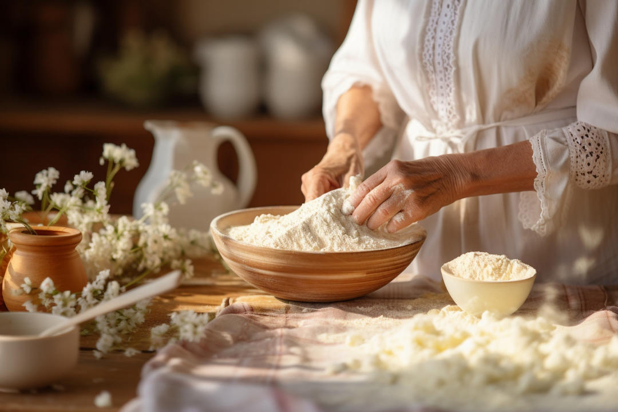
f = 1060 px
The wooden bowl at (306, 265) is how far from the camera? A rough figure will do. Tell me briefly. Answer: The camera is separated from the wooden bowl at (306, 265) by 127 centimeters.
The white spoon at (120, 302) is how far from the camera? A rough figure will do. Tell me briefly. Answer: The camera is separated from the white spoon at (120, 302) by 111 centimeters.
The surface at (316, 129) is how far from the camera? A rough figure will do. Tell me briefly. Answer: The camera is separated from the surface at (316, 129) by 256 centimeters.
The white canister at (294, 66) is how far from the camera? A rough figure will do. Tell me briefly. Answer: The camera is separated from the white canister at (294, 66) by 259 centimeters.
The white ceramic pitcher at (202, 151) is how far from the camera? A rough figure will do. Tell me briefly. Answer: The camera is separated from the white ceramic pitcher at (202, 151) by 170 centimeters.
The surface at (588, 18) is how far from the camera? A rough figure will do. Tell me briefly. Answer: The camera is separated from the surface at (588, 18) by 139 centimeters.
